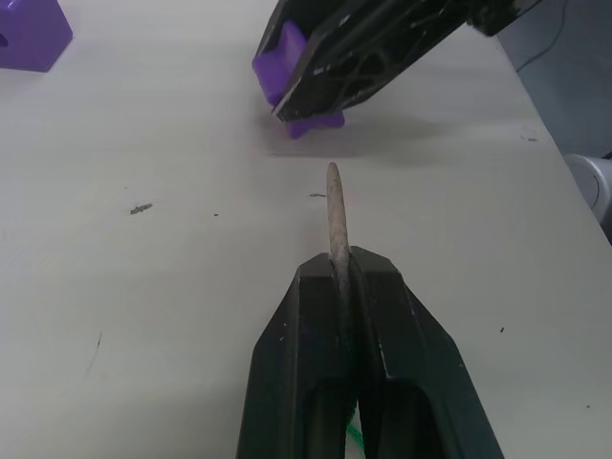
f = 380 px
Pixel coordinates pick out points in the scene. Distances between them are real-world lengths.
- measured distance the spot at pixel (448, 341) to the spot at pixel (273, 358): 3.0 centimeters
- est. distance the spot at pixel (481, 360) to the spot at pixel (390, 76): 8.9 centimeters
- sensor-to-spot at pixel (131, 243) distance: 11.8 centimeters
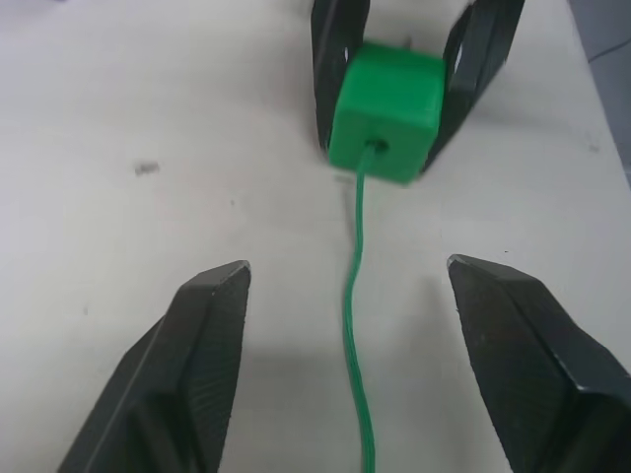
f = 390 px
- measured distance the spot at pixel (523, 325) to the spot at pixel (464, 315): 2.1 centimeters
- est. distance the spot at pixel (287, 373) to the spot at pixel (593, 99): 15.9 centimeters
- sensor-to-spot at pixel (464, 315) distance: 8.5 centimeters
